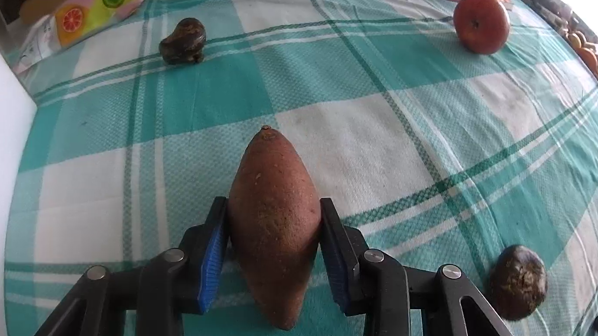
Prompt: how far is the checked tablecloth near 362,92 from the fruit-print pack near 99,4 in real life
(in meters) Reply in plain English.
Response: The vector from the fruit-print pack near 99,4 to the checked tablecloth near 362,92 has a length of 0.297 meters.

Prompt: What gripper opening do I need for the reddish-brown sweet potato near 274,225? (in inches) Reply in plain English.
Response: The real-world width of the reddish-brown sweet potato near 274,225 is close to 1.4 inches.

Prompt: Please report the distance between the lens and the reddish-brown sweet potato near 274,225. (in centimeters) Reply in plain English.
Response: In this image, the depth of the reddish-brown sweet potato near 274,225 is roughly 9.3 centimeters.

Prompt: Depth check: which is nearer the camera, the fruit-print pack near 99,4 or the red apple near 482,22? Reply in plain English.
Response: Looking at the fruit-print pack near 99,4 and the red apple near 482,22, the camera sits closer to the red apple.

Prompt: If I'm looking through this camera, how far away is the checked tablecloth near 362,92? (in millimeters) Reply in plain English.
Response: In this image, the depth of the checked tablecloth near 362,92 is roughly 179 millimeters.

